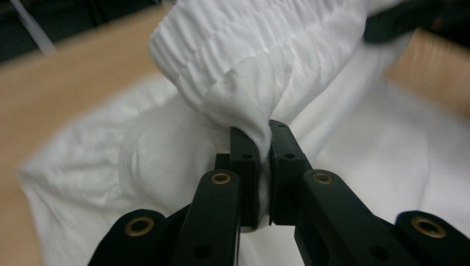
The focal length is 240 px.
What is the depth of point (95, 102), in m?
0.295
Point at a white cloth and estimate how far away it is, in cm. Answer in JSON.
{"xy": [106, 171], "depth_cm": 23.9}
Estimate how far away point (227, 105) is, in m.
0.097
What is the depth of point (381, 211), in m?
0.221
